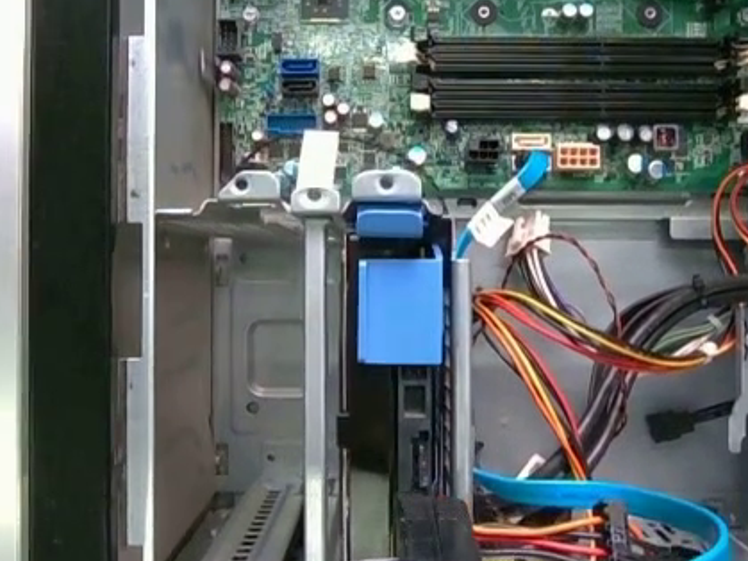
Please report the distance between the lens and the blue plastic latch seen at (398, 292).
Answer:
Around 17.7 cm.
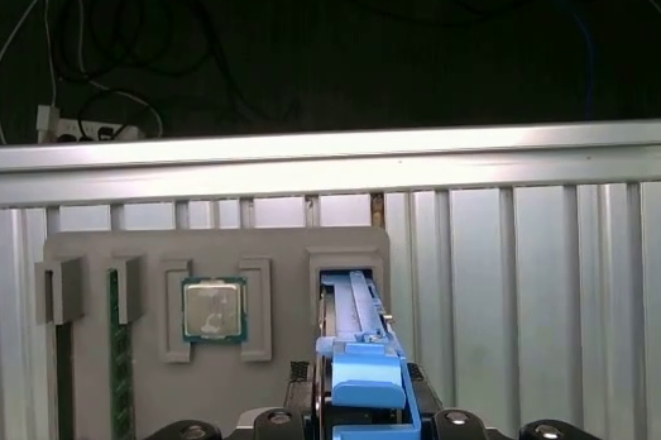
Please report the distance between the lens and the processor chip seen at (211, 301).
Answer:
Around 28.7 cm.
